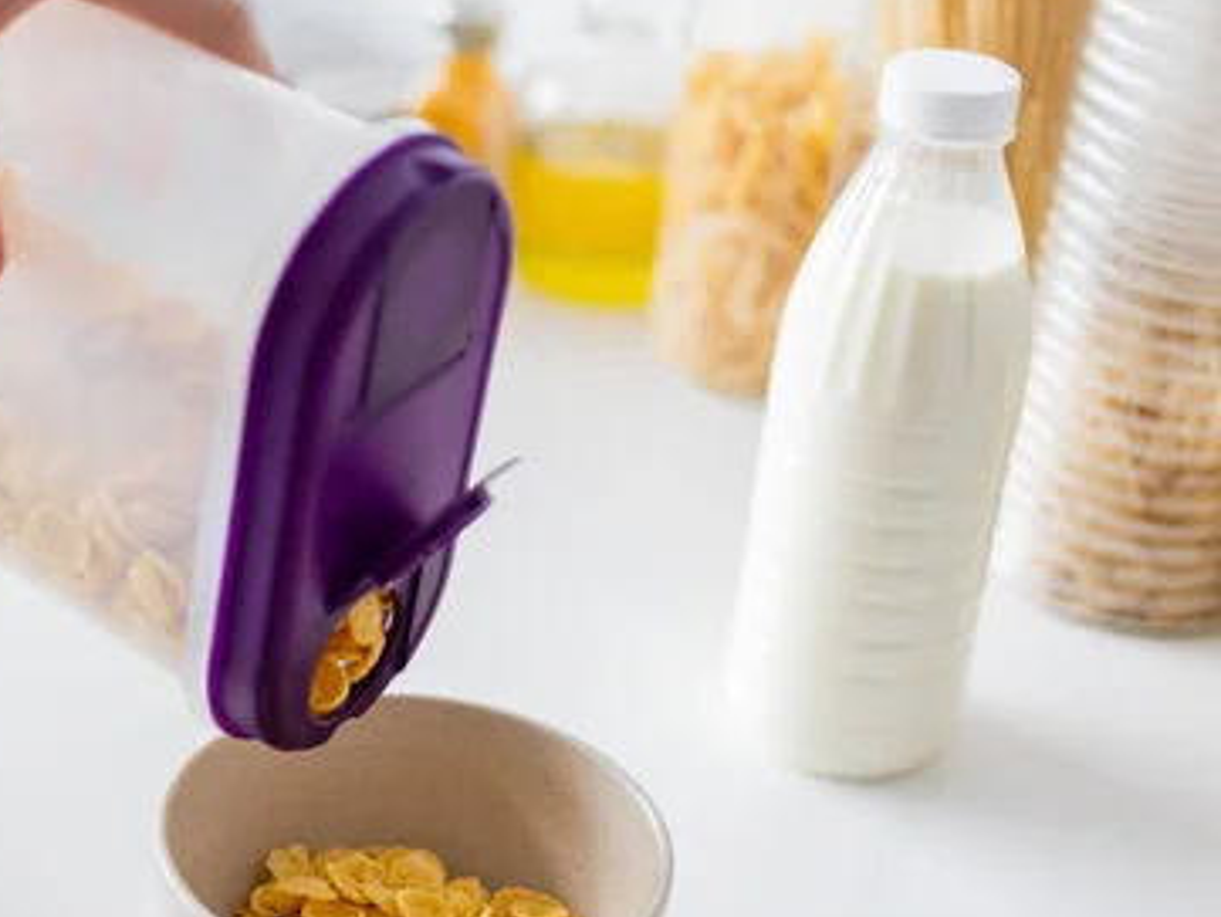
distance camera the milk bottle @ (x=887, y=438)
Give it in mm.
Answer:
1135 mm
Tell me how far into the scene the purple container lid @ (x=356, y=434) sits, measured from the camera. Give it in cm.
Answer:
97.1 cm
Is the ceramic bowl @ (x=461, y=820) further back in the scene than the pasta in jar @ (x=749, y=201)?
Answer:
No
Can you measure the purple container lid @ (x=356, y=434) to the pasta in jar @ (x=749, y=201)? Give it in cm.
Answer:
43.0 cm
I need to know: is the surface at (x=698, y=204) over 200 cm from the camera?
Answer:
No
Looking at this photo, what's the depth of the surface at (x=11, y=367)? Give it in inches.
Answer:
41.6 in
